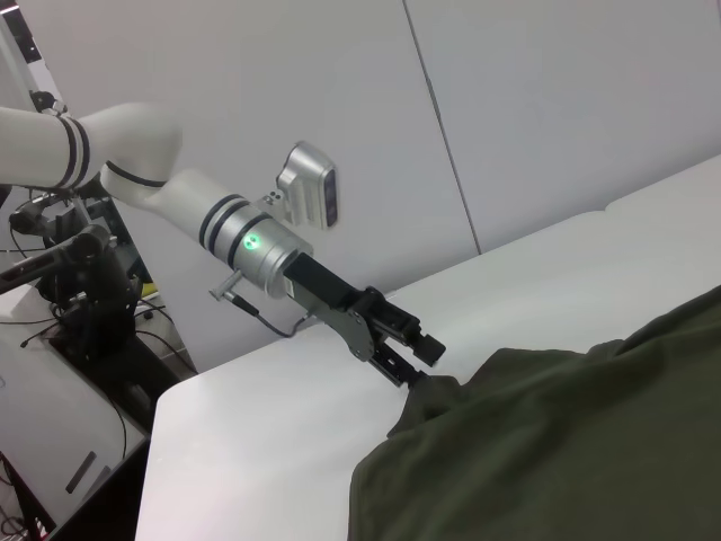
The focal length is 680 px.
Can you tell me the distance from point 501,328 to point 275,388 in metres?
0.246

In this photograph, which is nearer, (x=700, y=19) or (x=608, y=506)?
(x=608, y=506)

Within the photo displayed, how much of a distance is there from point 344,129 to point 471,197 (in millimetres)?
186

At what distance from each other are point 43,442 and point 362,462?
67.25 inches

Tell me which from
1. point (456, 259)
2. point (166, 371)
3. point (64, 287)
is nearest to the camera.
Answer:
point (456, 259)

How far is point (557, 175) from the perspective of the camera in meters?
0.882

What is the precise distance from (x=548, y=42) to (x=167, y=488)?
2.134 feet

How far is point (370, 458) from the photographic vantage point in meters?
0.519

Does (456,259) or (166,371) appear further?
(166,371)

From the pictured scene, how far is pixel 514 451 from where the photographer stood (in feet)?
1.530

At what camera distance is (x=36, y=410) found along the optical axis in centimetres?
192.0

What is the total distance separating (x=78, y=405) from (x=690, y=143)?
1.755 metres

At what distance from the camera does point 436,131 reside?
2.751ft

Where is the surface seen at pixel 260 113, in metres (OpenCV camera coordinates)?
(-0.124, -0.185, 0.798)

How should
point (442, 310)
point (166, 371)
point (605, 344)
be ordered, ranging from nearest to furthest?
point (605, 344), point (442, 310), point (166, 371)

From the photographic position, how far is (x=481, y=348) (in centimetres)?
64.2

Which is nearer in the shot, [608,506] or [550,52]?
[608,506]

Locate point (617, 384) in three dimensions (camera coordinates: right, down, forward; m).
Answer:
(0.179, 0.081, 0.492)

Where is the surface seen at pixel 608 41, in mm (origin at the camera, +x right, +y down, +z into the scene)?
(294, -282, 840)

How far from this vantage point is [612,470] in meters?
0.421

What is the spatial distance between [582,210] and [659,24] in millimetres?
241

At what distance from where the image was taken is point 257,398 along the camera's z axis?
0.720 meters

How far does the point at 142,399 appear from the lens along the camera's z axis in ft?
6.971
